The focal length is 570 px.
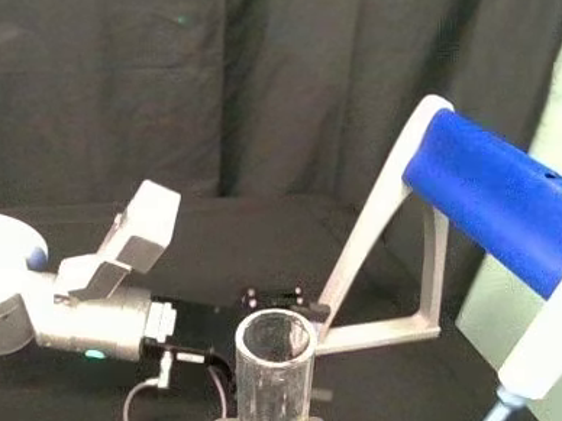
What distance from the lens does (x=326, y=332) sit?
1.941ft

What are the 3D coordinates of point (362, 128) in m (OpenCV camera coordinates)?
(0.123, -0.125, 0.901)

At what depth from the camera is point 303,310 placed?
47.8 cm

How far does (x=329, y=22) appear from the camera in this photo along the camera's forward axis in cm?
80.9

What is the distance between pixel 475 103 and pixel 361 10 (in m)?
0.23

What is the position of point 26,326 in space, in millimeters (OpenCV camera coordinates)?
(-195, 89, 417)

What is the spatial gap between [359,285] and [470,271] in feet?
1.33

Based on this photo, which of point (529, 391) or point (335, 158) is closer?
point (529, 391)

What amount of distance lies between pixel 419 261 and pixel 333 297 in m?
0.47

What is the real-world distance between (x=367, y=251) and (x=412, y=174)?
0.287ft

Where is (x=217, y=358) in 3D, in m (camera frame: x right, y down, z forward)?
(-0.048, 0.113, 0.429)

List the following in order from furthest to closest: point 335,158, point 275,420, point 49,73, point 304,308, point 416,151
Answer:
1. point 335,158
2. point 49,73
3. point 416,151
4. point 304,308
5. point 275,420

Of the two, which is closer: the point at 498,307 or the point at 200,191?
the point at 200,191

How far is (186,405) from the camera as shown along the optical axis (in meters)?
0.52

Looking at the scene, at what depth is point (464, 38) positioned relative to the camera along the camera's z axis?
861 mm

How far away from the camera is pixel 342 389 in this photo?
22.36 inches

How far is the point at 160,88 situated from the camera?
777 mm

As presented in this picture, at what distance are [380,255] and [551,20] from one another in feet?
1.35

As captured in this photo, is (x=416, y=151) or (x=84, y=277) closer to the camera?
(x=84, y=277)

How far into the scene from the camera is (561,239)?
38.1cm

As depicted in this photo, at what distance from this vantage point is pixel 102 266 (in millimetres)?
353

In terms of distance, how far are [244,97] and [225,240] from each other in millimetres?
213

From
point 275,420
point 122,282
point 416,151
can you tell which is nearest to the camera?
point 275,420
